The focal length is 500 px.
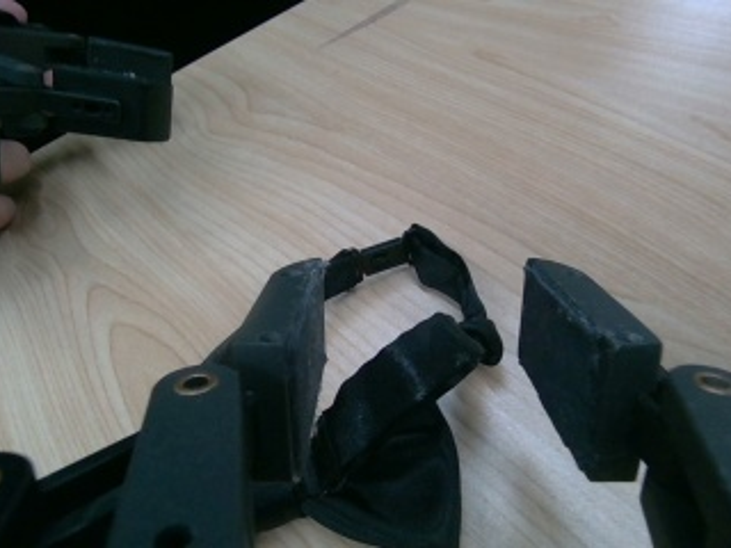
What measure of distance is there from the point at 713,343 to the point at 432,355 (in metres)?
0.09

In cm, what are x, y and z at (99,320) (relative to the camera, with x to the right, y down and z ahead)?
(-10.4, 1.8, 19.8)

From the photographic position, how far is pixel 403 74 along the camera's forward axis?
0.27m

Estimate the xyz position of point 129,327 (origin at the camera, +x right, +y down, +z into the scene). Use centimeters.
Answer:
(-9.0, 2.0, 19.2)

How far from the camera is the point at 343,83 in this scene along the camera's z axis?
27.4 centimetres

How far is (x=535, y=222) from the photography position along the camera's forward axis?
7.11 inches

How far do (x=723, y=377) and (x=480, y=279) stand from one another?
0.11m

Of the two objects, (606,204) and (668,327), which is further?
(606,204)

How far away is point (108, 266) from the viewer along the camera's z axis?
219mm

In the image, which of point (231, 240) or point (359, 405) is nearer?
point (359, 405)

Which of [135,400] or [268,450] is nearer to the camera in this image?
[268,450]

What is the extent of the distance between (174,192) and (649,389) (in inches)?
8.85

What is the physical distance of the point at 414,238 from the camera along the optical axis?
17.0 cm

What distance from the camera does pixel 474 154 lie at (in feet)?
0.70

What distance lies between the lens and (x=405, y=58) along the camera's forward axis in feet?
0.91

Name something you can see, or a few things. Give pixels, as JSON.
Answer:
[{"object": "bow tie", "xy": [405, 377]}]

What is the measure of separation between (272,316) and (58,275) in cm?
18.7

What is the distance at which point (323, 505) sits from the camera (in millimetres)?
124
